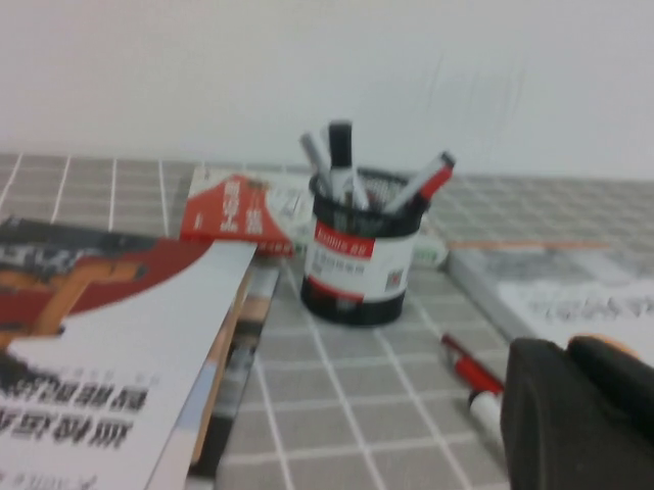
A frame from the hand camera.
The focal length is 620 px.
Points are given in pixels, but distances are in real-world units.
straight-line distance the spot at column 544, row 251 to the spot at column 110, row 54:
49.6 cm
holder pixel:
column 359, row 271
